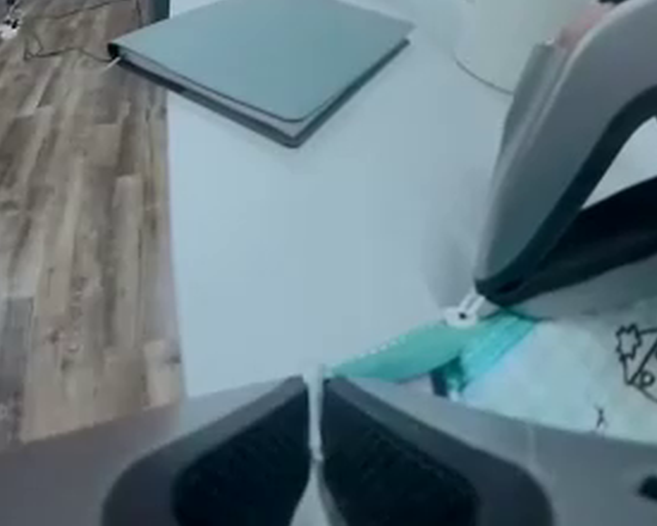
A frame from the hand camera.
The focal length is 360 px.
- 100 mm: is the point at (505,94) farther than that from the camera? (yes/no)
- yes
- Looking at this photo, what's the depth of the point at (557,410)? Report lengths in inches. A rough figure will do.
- 4 in, roughly.
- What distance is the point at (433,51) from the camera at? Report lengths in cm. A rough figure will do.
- Depth: 29 cm.
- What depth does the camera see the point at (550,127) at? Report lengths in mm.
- Maybe 79 mm.
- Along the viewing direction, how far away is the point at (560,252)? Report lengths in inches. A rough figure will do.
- Roughly 4 in from the viewpoint.
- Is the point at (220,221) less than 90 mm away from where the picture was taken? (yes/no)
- no
